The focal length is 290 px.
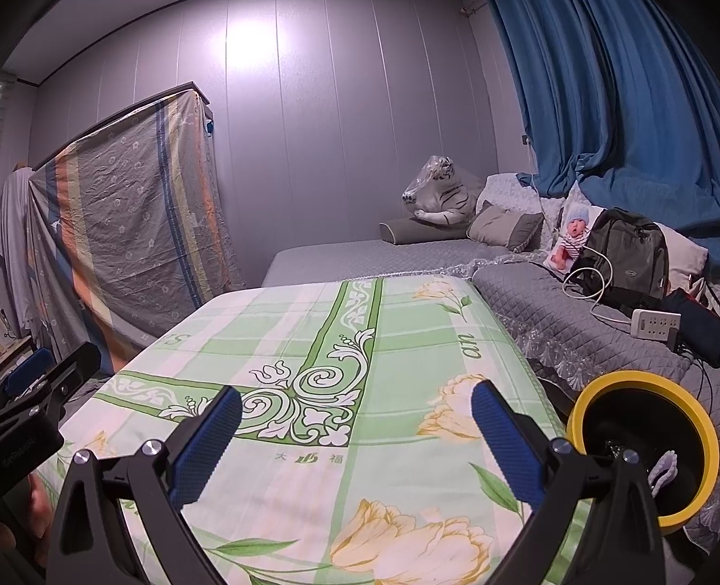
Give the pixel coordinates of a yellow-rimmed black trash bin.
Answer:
(637, 444)

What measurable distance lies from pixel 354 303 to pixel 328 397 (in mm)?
290

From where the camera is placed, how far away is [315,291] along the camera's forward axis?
0.69 m

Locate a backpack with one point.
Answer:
(626,259)

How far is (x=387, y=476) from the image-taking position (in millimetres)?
203

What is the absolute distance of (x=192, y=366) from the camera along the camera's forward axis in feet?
1.36

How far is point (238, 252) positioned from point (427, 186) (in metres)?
1.43

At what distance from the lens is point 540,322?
0.81 m

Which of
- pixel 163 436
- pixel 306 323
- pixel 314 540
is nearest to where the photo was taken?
pixel 314 540

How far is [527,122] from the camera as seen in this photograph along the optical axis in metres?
1.50

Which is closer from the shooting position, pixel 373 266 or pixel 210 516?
pixel 210 516

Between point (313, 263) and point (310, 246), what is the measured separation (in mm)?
514

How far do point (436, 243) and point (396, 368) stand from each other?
5.095 ft

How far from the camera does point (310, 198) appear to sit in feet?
6.45

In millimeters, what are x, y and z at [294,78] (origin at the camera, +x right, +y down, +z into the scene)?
(-472, -1579, 1635)

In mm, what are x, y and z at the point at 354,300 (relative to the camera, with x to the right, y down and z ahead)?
(-12, 18, 607)

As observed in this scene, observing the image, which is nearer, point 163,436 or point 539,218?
point 163,436

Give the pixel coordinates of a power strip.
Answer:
[655,325]

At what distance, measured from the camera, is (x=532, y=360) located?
2.792ft

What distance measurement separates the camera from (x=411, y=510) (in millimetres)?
167
